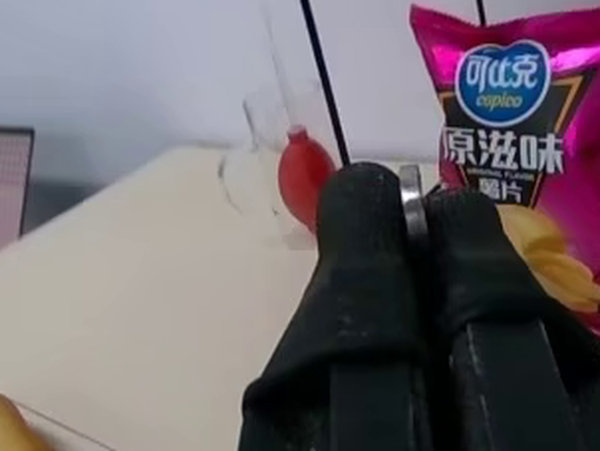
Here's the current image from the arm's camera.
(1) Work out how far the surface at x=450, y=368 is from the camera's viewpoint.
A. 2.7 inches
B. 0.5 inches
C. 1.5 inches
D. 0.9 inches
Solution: A. 2.7 inches
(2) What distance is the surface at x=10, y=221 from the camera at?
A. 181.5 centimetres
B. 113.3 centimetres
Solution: B. 113.3 centimetres
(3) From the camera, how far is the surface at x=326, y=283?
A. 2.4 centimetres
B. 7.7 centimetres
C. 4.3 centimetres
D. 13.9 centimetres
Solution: B. 7.7 centimetres
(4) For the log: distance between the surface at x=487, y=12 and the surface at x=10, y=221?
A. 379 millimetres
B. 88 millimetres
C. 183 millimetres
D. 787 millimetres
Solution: D. 787 millimetres
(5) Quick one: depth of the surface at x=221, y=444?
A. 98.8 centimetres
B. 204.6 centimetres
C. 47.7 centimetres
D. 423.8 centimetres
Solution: C. 47.7 centimetres
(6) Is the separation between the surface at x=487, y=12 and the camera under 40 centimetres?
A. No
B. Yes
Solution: A. No
